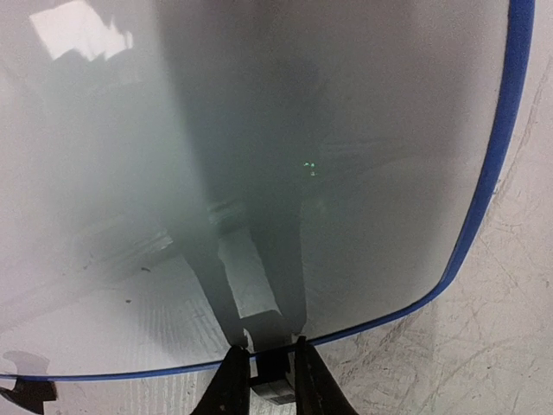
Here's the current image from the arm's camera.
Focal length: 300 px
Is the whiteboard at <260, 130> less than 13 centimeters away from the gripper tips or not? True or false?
True

